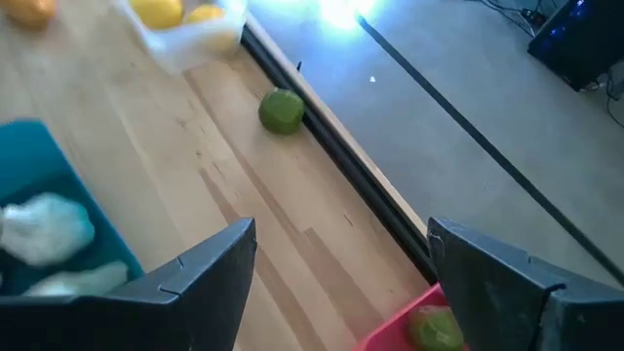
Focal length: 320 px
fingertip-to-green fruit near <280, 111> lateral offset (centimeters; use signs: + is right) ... -5
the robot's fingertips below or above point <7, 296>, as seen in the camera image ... above
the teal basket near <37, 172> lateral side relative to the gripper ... left
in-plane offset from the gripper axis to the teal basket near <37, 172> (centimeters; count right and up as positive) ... (-27, -4)
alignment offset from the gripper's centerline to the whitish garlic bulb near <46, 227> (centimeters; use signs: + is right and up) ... (-22, -7)
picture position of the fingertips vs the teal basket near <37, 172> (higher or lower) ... lower
